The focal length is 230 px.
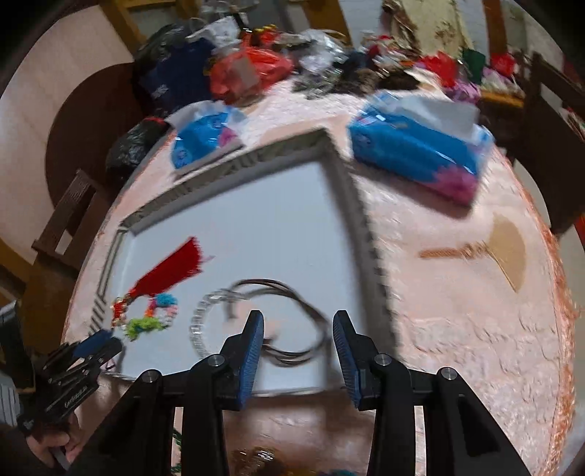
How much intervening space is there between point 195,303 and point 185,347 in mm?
43

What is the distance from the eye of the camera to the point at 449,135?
12.8cm

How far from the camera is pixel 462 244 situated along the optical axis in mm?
142

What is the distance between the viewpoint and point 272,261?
0.620ft

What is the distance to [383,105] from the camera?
17.5cm

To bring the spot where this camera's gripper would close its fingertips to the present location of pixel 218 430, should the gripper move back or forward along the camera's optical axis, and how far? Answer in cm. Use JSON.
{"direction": "back", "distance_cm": 8.2}

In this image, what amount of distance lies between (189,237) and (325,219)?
0.158 m

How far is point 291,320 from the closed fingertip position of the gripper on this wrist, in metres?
0.030

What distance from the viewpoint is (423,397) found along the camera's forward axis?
6.1 cm

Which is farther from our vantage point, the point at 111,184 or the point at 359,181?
the point at 111,184

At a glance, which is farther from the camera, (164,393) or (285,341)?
(285,341)

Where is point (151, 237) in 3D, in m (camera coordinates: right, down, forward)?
(-0.205, -0.032, 0.278)

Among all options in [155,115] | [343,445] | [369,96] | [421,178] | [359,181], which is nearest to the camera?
[343,445]

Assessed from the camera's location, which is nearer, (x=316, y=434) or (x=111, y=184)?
(x=316, y=434)

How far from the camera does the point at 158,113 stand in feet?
2.416

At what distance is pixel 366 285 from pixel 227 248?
13.4cm

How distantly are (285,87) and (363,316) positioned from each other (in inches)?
21.77

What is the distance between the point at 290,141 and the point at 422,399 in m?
0.246

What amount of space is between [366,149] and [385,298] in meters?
0.144

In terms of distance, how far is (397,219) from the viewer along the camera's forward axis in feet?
0.565

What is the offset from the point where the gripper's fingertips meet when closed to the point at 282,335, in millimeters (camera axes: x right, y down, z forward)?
(-10, 18, 25)

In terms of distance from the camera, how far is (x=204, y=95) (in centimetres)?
54.7

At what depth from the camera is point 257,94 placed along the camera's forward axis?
0.447 meters

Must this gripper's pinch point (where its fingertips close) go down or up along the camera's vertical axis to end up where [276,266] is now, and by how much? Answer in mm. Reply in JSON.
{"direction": "up", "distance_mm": 31}

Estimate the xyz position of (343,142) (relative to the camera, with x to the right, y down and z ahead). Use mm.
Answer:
(61, -144, 247)

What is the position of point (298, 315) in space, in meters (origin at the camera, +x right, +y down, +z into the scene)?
(0.003, 0.040, 0.159)

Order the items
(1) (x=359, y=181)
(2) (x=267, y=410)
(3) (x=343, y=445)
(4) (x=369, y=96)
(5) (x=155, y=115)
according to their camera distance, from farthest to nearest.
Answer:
(5) (x=155, y=115), (4) (x=369, y=96), (1) (x=359, y=181), (2) (x=267, y=410), (3) (x=343, y=445)
